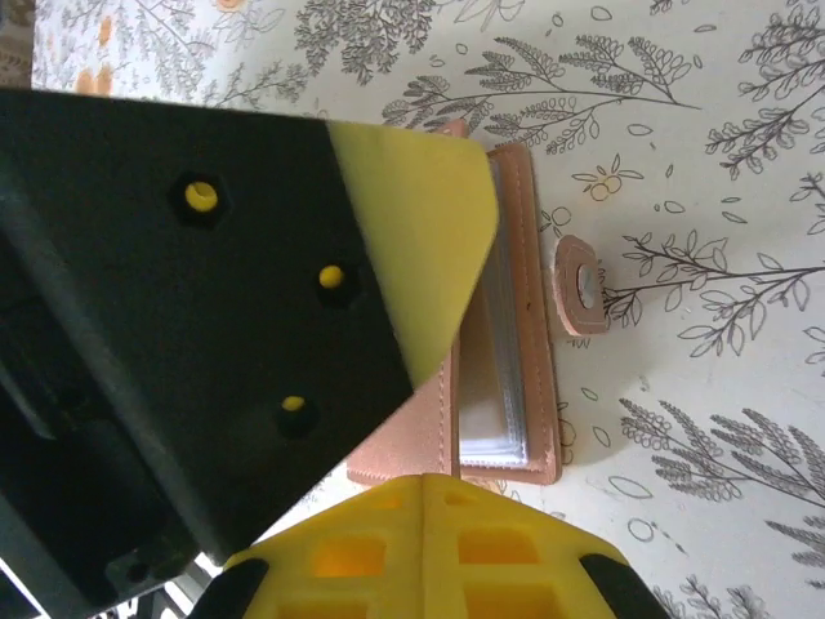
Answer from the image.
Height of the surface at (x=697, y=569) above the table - 0 millimeters
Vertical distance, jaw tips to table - 69 millimeters
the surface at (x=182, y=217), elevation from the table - 118 millimeters
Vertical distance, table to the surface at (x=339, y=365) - 101 millimeters
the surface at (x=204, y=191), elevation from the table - 117 millimeters
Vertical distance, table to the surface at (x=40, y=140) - 130 millimeters
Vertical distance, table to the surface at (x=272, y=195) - 111 millimeters
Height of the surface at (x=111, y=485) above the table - 117 millimeters
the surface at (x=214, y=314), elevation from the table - 114 millimeters
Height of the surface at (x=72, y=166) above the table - 127 millimeters
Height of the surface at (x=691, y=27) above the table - 0 millimeters
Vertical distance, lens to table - 144 millimeters
